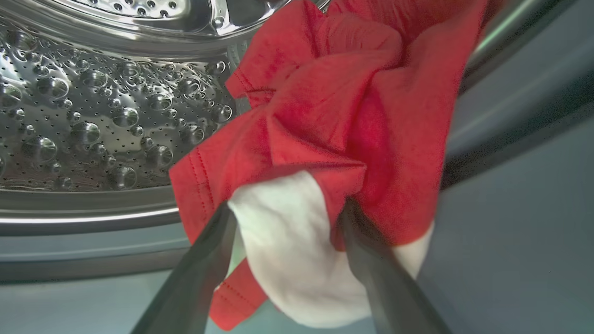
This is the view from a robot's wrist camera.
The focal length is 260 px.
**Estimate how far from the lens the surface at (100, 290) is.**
around 0.118 m

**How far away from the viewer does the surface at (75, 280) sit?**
around 0.118 m

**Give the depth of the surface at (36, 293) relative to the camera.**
around 0.109 m

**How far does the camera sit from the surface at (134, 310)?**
around 0.114 m

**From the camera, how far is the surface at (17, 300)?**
around 0.103 m

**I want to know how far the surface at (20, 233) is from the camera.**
around 0.121 m

